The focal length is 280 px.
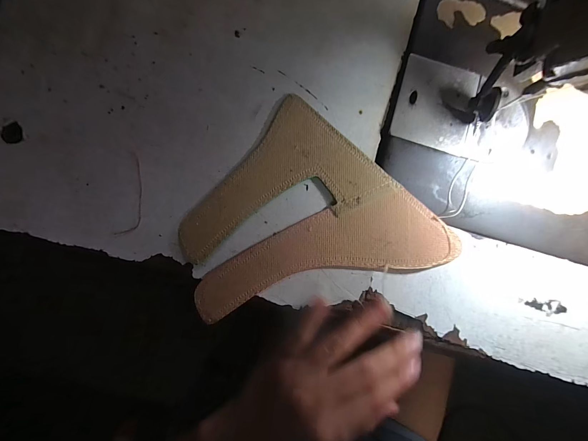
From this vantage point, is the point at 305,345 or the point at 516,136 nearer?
the point at 305,345

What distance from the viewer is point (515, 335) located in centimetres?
20.1

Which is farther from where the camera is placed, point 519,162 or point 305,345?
point 519,162

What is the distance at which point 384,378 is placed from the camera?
0.583ft

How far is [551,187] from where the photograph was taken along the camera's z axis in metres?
0.211

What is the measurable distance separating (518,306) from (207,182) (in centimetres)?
23.8

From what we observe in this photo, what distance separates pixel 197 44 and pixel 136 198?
0.117 metres

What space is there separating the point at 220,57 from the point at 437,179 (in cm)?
17.9

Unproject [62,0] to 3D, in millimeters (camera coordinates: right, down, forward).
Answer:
(-165, -156, 201)

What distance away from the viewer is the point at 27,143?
0.191 metres

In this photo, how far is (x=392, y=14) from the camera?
0.211 meters

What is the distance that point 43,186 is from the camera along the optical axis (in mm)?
191

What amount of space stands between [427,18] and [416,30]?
12 millimetres

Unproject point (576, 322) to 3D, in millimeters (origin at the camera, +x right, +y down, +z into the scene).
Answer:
(202, 73, 202)

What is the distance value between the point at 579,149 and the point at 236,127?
0.842ft

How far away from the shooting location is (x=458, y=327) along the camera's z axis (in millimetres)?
199

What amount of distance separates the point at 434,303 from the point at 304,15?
0.228 metres

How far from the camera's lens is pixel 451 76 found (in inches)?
8.20

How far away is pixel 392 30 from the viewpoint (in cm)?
21.0

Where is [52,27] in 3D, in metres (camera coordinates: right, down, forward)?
(-0.170, -0.136, 0.199)
